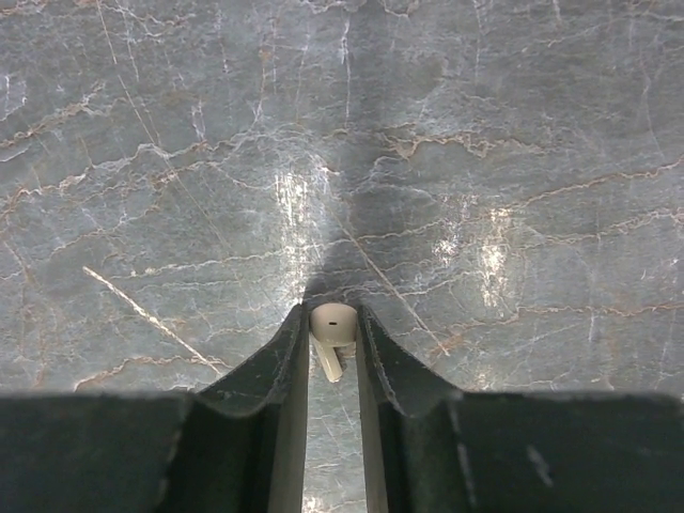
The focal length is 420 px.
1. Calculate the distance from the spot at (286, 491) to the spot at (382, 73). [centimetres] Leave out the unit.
11.7
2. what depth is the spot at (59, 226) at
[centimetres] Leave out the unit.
16.0
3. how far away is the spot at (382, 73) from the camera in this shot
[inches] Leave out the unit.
5.2
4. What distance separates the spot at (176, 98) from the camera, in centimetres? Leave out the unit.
14.2
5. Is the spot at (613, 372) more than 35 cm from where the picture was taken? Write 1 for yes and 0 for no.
0
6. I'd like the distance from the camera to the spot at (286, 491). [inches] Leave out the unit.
2.7
